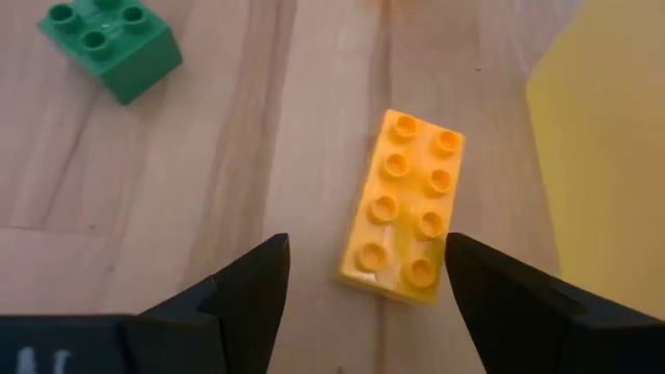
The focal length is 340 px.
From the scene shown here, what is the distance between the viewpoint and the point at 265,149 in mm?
128

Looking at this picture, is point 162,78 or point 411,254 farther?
point 162,78

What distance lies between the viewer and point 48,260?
0.105 metres

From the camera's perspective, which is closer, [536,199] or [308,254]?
[308,254]

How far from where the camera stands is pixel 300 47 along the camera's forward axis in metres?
0.147

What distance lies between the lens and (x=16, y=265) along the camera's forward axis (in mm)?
103

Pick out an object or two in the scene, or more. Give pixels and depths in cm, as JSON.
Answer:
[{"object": "yellow block", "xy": [404, 206], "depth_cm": 10.7}, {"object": "green block", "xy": [109, 42], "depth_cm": 11.1}]

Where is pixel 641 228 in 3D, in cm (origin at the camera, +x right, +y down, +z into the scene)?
(8.6, 1.1, 9.2)

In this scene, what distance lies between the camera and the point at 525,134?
0.148 m

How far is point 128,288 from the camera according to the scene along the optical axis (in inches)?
4.15

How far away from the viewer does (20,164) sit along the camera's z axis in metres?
0.113

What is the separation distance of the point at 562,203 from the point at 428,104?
0.066m

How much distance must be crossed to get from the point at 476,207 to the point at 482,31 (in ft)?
0.309

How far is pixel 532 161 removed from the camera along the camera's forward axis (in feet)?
0.472

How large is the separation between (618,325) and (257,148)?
4.42 inches

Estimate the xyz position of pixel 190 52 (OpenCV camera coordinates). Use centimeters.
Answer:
(-6.0, -5.7, 13.9)

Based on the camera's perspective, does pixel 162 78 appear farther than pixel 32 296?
Yes
